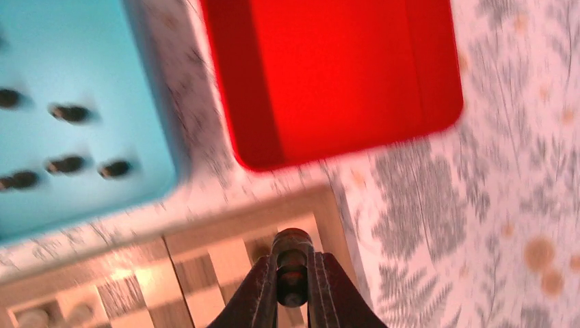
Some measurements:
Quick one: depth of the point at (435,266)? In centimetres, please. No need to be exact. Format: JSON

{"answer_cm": 30}

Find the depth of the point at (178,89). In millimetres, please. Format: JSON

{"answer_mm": 248}

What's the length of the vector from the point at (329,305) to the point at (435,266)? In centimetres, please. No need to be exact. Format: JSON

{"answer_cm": 29}

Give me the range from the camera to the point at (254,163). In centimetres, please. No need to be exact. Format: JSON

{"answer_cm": 26}

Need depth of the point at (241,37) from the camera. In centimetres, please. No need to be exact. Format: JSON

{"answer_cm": 25}

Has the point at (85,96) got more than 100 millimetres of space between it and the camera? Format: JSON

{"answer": true}

